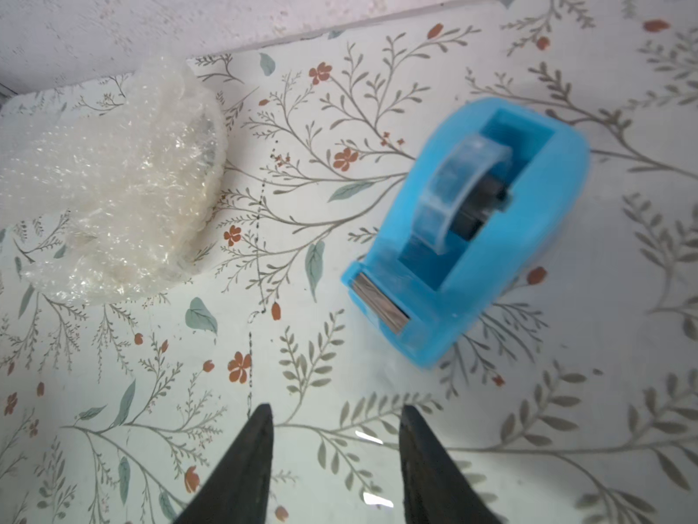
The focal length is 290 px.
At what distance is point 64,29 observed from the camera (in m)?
0.33

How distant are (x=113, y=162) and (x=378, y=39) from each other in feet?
0.64

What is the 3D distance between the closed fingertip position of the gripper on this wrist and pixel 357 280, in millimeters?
47

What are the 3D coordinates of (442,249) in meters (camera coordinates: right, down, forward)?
(0.035, -0.005, 0.113)

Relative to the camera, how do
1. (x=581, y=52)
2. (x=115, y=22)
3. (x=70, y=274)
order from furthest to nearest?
(x=115, y=22) > (x=70, y=274) > (x=581, y=52)

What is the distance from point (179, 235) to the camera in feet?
0.58

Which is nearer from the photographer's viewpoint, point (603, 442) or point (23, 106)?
point (603, 442)

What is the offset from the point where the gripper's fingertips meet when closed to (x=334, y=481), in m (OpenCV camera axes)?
(-0.003, 0.045, 0.040)

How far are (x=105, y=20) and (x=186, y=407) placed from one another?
0.39 meters

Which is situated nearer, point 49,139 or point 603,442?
point 603,442

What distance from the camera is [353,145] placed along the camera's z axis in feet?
0.60

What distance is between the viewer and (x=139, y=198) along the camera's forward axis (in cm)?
17.6

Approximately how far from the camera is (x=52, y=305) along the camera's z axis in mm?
253

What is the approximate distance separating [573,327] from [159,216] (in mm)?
218

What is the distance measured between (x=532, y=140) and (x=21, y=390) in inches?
15.42

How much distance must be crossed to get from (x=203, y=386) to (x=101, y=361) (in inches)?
4.03

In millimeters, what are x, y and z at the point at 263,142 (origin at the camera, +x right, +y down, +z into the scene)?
(-63, -83, 212)

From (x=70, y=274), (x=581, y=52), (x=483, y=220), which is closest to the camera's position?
(x=483, y=220)

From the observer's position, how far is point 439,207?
0.10m

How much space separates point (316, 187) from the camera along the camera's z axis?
0.18 m

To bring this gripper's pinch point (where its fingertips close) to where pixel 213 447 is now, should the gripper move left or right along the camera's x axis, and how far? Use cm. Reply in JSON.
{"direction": "left", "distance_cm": 7.2}

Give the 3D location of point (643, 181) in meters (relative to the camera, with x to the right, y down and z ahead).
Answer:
(0.122, -0.031, 0.127)

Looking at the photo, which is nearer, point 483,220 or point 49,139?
point 483,220

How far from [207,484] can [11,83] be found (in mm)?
739

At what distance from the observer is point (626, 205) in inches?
4.99

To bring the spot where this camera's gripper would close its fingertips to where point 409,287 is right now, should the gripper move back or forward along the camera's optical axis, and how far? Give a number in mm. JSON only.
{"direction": "forward", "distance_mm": 24}

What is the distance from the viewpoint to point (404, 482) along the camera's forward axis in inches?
3.64
